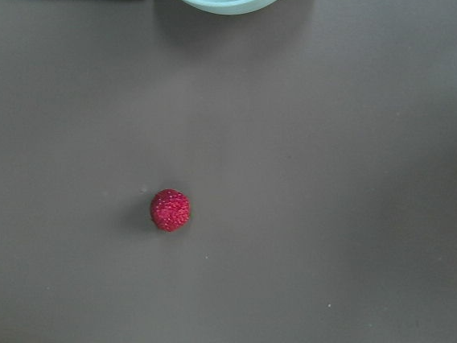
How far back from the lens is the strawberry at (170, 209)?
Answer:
Maybe 27.7 centimeters.
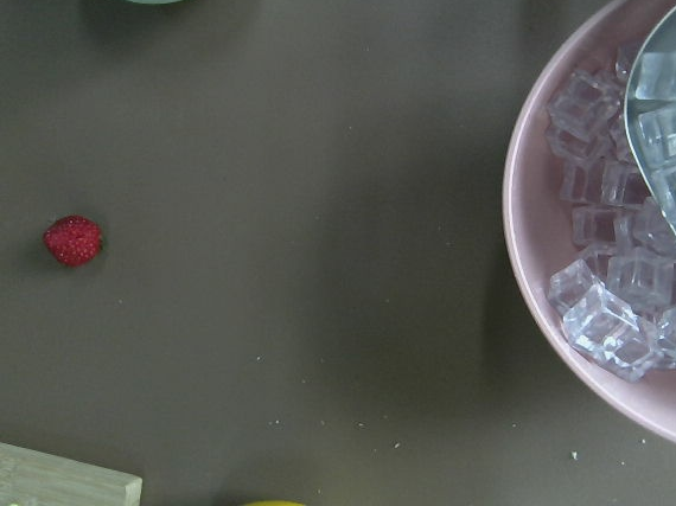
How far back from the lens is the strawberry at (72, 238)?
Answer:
Maybe 34.0 centimeters.
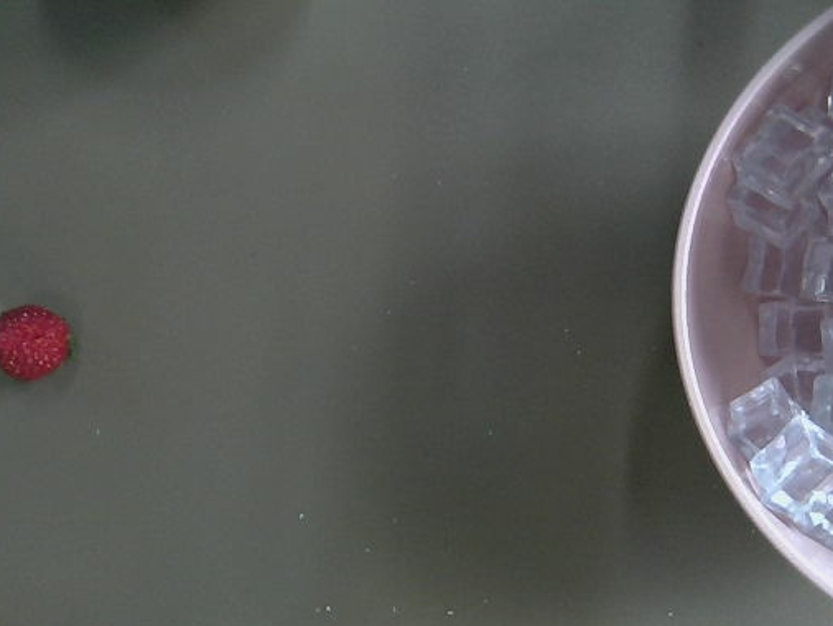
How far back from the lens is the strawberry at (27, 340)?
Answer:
Maybe 32.1 centimeters.
